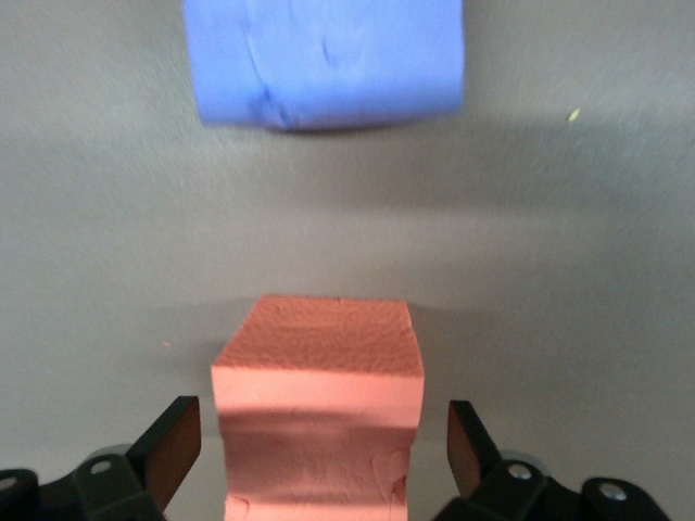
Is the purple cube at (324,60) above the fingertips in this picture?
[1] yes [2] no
1
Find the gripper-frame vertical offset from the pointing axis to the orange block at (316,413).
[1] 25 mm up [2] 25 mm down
1
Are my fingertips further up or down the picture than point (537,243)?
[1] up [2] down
2
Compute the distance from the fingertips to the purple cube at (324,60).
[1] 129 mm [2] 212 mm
1
